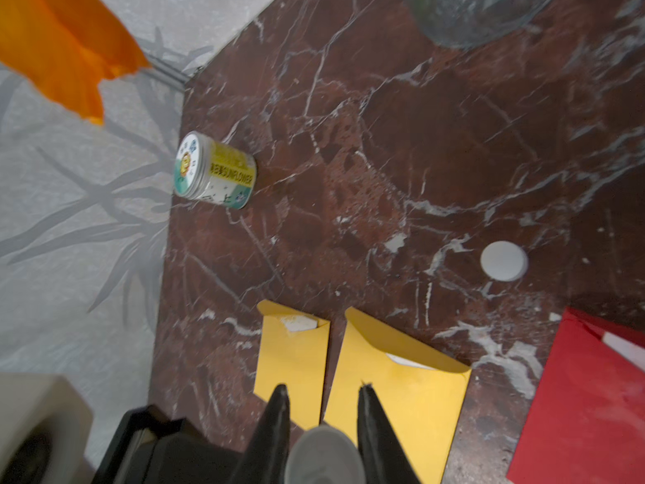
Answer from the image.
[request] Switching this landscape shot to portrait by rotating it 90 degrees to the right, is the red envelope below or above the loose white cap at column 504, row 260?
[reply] below
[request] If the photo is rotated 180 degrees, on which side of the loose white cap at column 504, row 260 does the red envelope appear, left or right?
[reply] left
